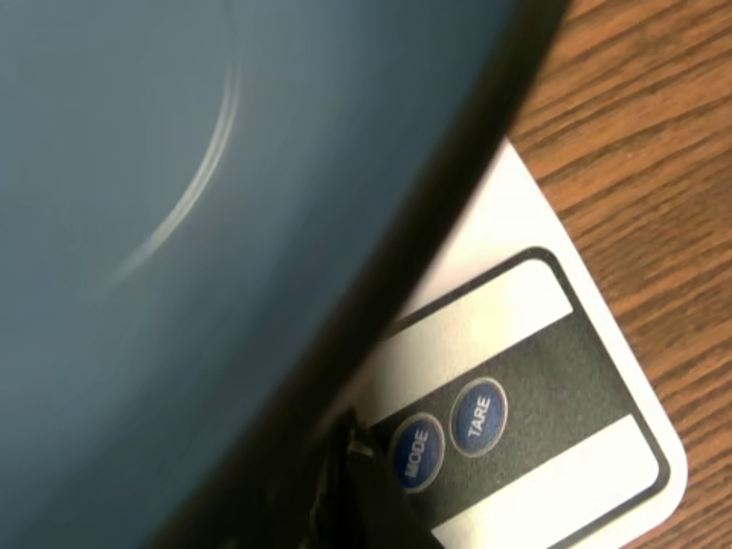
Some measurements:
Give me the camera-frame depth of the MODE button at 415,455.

9.8 cm.

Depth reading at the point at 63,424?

10.2 cm.

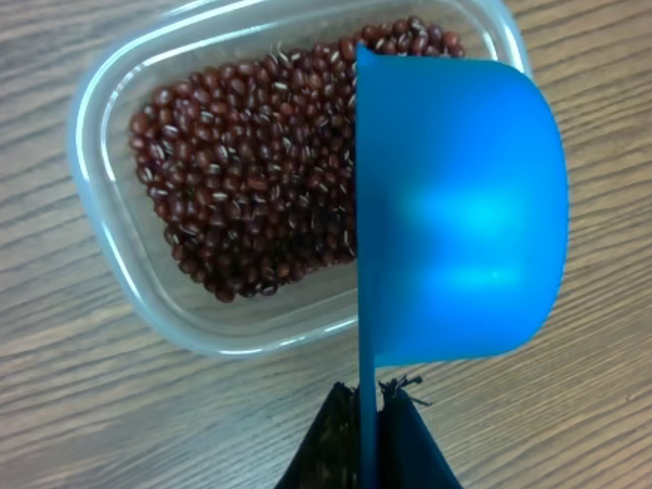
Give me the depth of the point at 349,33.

18.6 cm.

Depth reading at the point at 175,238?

19.0 cm.

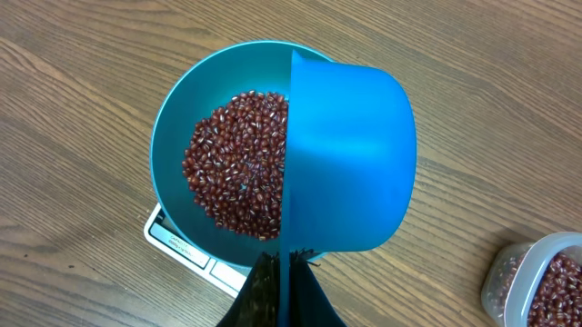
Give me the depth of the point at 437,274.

29.9 cm.

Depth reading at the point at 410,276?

29.8 cm.

